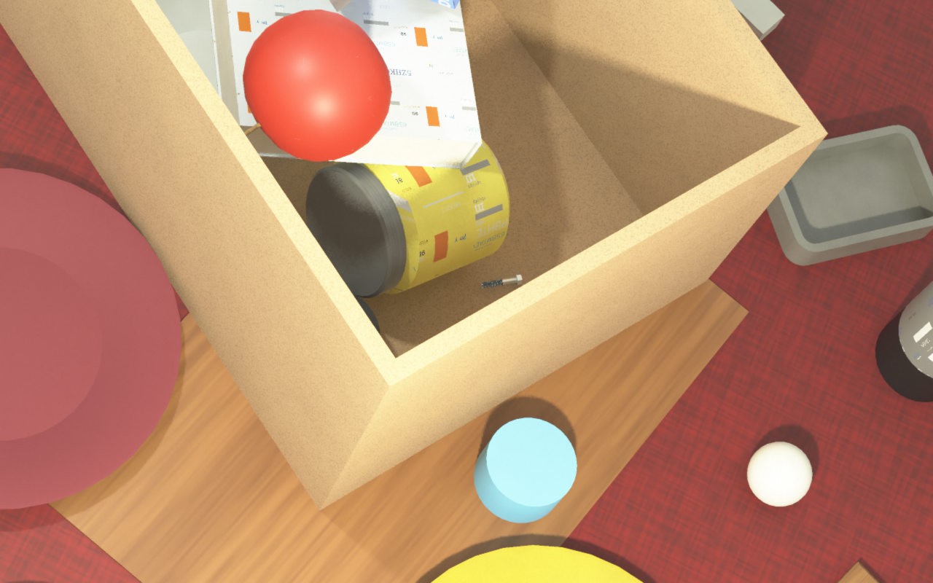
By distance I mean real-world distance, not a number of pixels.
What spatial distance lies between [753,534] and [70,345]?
433 millimetres

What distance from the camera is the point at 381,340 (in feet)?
4.030

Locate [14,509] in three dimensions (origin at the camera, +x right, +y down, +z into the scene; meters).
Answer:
(-0.261, 0.126, 1.380)

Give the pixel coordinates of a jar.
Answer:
(407, 220)

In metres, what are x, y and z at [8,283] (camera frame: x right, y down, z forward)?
(-0.273, -0.005, 1.424)

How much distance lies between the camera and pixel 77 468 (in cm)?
138.0

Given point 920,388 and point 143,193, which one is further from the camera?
point 920,388

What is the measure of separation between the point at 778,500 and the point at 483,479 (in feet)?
0.604

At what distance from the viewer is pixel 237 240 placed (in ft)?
4.299

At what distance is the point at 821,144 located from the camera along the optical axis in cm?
156.5

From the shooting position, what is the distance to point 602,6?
1454mm

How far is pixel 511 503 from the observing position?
141.5 cm

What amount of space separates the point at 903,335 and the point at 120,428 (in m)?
0.490

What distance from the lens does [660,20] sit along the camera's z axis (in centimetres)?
140.5

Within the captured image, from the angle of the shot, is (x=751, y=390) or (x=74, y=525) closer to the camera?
(x=74, y=525)

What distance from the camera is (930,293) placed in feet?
4.802

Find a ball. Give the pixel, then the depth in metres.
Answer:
(779, 474), 1.453 metres

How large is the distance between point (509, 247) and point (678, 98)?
0.505ft
